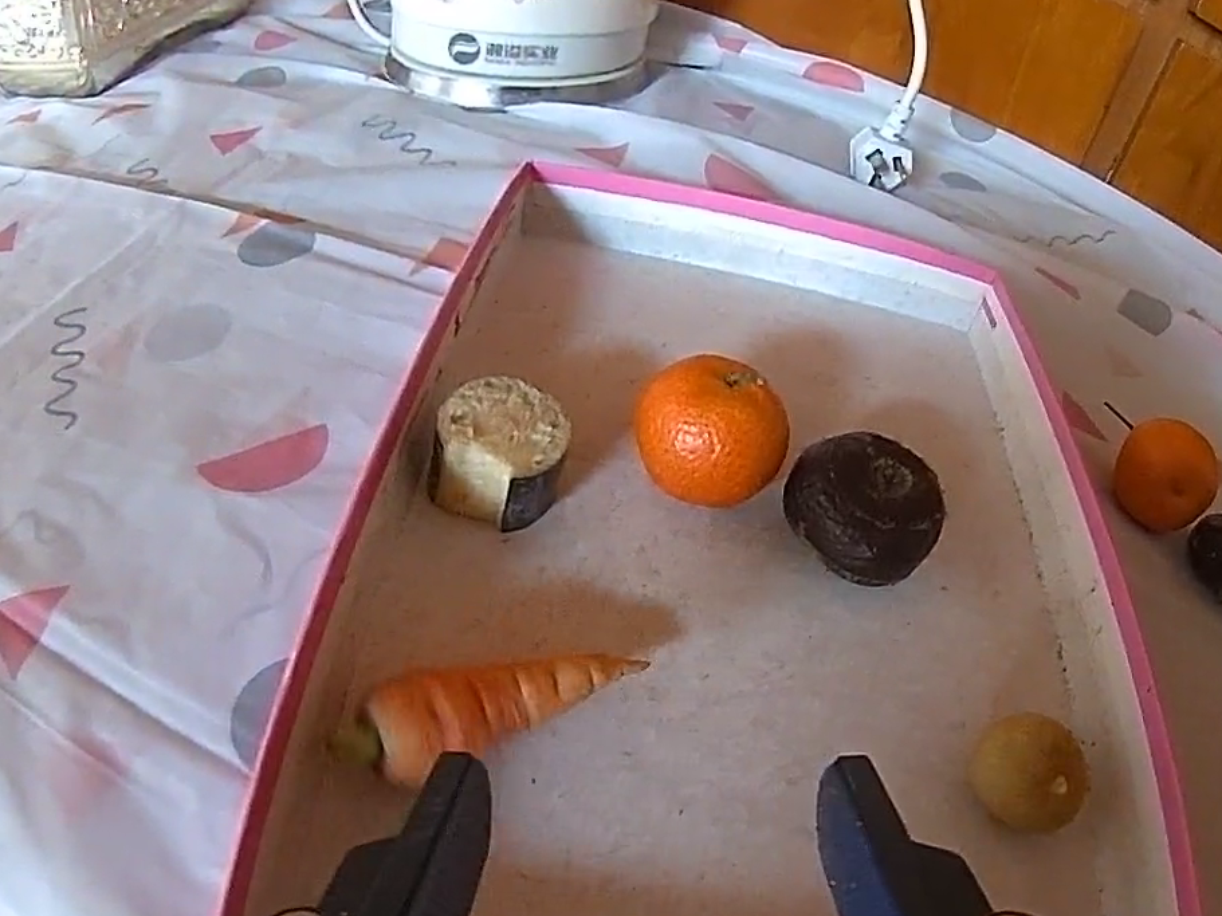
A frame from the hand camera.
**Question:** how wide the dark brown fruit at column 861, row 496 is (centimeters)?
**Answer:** Best guess: 4.1 cm.

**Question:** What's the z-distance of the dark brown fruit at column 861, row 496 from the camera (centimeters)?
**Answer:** Close to 20.2 cm.

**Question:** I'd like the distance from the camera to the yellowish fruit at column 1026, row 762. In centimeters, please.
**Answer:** I'd say 16.4 cm.

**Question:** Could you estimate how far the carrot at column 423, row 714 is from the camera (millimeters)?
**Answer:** The camera is 151 mm from the carrot at column 423, row 714.

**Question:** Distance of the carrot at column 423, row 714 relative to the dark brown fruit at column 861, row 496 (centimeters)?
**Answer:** It comes to 11.8 cm.

